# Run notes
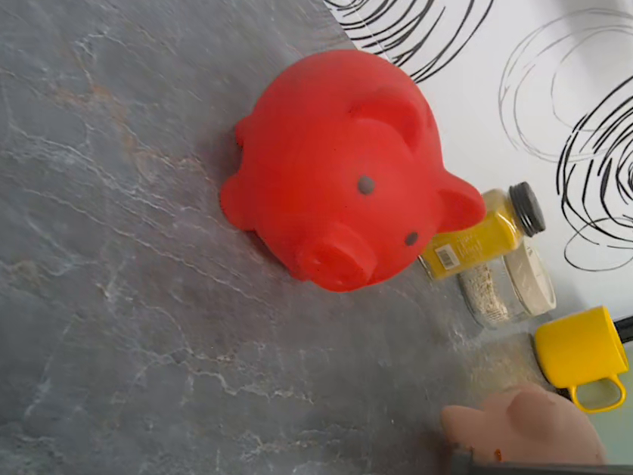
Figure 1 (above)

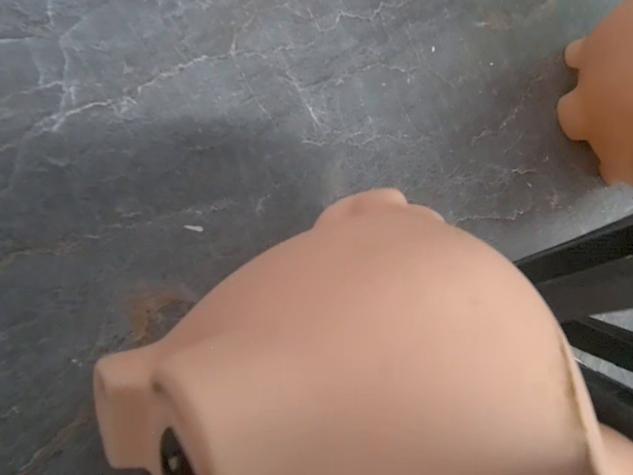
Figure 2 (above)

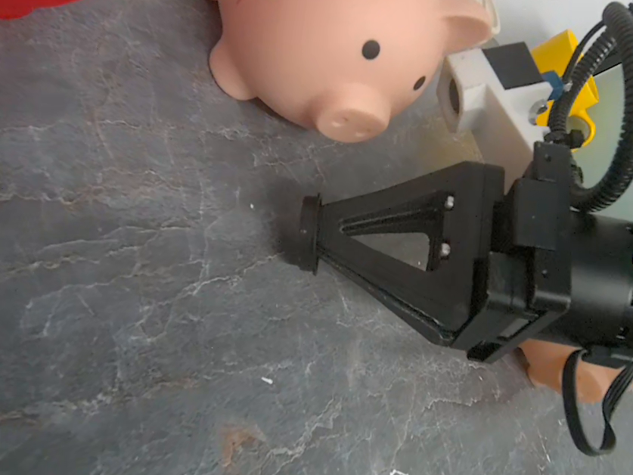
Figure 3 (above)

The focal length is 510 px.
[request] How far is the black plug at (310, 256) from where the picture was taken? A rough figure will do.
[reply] Around 24 centimeters.
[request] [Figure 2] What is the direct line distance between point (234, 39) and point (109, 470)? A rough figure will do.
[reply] Around 13 centimeters.
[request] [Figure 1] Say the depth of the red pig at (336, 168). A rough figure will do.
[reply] Around 21 centimeters.
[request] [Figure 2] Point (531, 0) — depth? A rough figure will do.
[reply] Around 31 centimeters.
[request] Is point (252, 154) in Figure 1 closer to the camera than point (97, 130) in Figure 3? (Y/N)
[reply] N.
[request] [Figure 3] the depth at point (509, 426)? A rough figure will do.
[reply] Around 35 centimeters.
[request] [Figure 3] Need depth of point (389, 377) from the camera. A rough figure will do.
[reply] Around 27 centimeters.
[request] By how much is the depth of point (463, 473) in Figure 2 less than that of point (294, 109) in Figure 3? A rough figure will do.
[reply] 14 centimeters.
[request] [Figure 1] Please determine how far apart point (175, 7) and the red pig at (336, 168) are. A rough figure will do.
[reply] Around 15 centimeters.
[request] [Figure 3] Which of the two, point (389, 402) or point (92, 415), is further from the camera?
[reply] Point (389, 402).
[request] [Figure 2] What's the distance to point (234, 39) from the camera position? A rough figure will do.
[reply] Around 18 centimeters.
